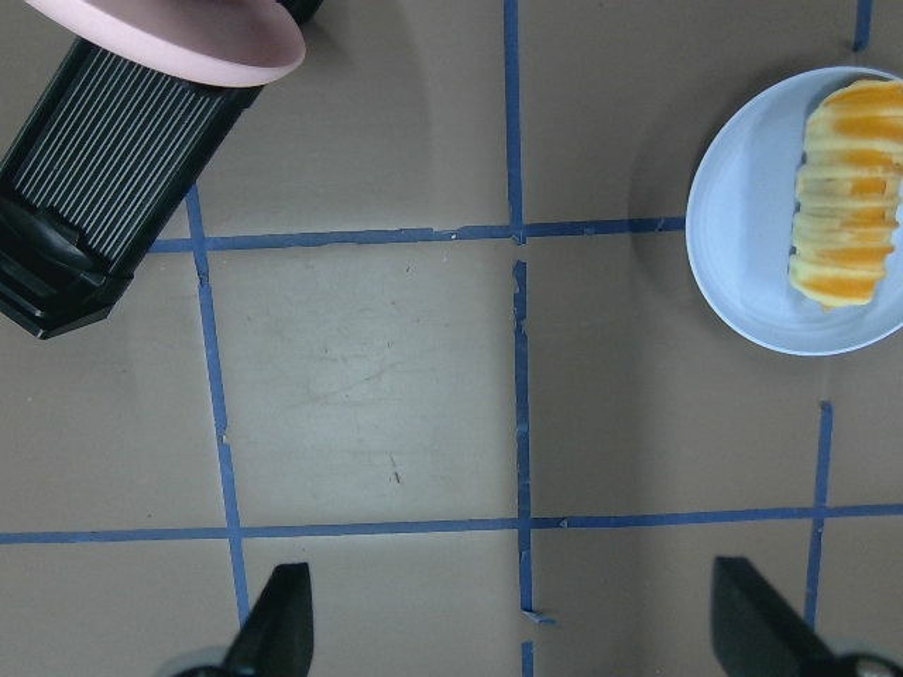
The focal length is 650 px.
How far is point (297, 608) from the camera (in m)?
0.133
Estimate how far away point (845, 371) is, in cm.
51.0
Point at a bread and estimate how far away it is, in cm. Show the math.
Location: (847, 191)
Edges: (838, 306), (857, 81)
Span in the image = sqrt((857 - 838)^2 + (306 - 81)^2) = 226 px
Physical span: about 15.0 cm
Depth = focal length * physical span / span in the image = 650 * 15.0 / 226 = 43.1 cm
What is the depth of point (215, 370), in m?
0.517
